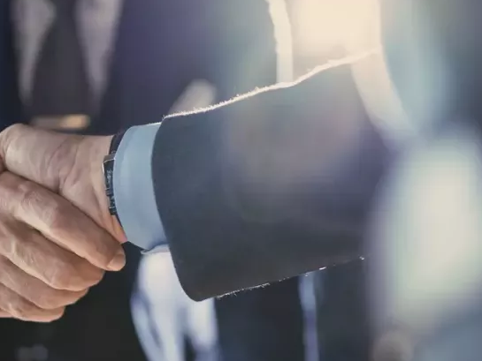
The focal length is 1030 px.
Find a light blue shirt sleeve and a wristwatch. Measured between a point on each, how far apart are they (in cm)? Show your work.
Light blue shirt sleeve: pixel (138, 189), depth ≈ 64.7 cm
Wristwatch: pixel (110, 171), depth ≈ 66.9 cm
Difference in the image plane ≈ 2.4 cm
Depth difference = 66.9 - 64.7 = 2.2 cm
Straight-line distance = √(difference in the image plane² + depth difference²) = √(2.4² + 2.2²) = 3.3 cm
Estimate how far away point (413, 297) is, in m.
0.523
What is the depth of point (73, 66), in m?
0.868
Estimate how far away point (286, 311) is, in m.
0.882
